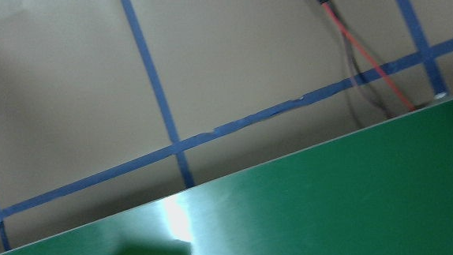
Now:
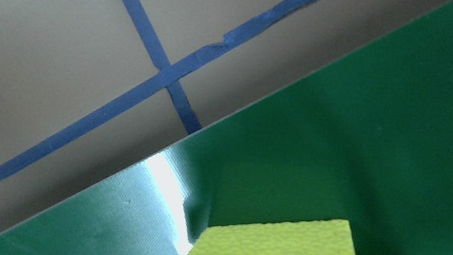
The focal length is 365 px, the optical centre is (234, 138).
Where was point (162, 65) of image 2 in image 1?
[175, 140]
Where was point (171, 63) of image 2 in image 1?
[180, 140]
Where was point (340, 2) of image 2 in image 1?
[284, 121]
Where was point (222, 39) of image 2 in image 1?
[213, 131]
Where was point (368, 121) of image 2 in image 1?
[272, 199]
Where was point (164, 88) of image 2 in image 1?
[174, 154]
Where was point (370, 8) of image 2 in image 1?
[301, 127]
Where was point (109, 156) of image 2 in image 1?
[133, 192]
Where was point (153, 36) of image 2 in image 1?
[171, 122]
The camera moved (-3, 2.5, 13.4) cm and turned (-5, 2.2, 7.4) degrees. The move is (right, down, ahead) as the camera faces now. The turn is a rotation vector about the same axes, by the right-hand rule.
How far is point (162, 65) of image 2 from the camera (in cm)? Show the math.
Match in image 1: (175, 140)
Lens distortion: small
Without the rotation = (175, 140) rotated by (5, -2.2, -7.4) degrees = (159, 117)
Parallax in y = 117 − 65 = 52 px
Pixels from centre = 117 − 138 = -21 px
Depth = (focal length × move down − pixels from centre × move ahead) / parallax = (365 × 2.5 − (-21) × 13.4) / 52 = (912.5 − (-281.4)) / 52 = 1193.9 / 52 = 23.0 cm
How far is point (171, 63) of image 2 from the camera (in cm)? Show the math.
Match in image 1: (180, 140)
Lens distortion: small
Without the rotation = (180, 140) rotated by (5, -2.2, -7.4) degrees = (164, 116)
Parallax in y = 116 − 63 = 53 px
Pixels from centre = 116 − 138 = -22 px
Depth = (focal length × move down − pixels from centre × move ahead) / parallax = (365 × 2.5 − (-22) × 13.4) / 53 = (912.5 − (-294.8)) / 53 = 1207.3 / 53 = 22.8 cm
